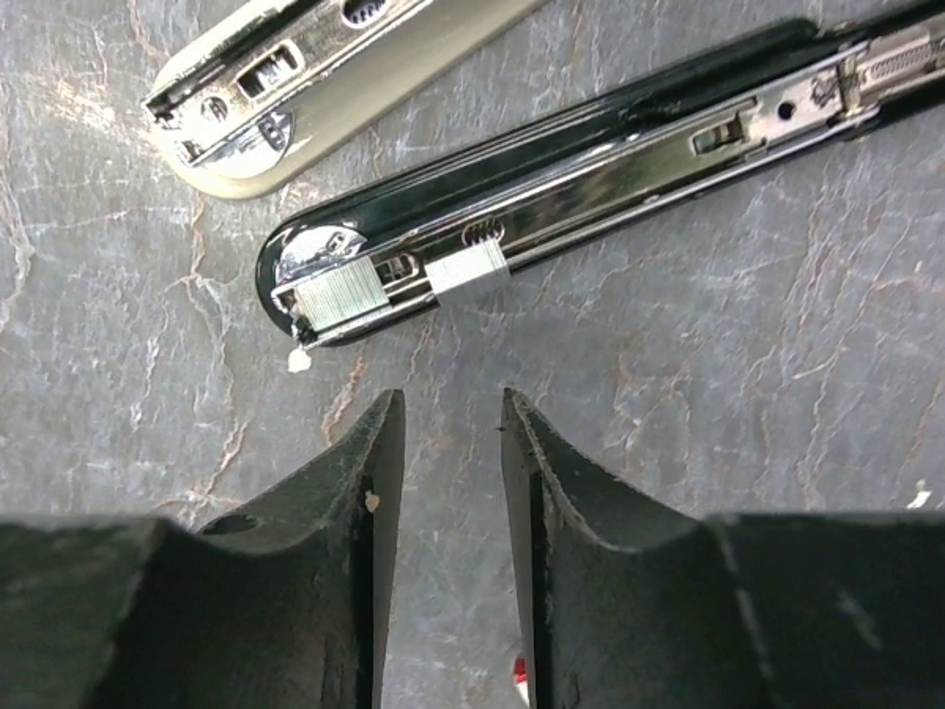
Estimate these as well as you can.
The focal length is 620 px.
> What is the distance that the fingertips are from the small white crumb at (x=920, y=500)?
7 in.
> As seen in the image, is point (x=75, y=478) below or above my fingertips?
Below.
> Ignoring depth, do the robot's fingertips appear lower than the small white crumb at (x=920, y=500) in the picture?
No.
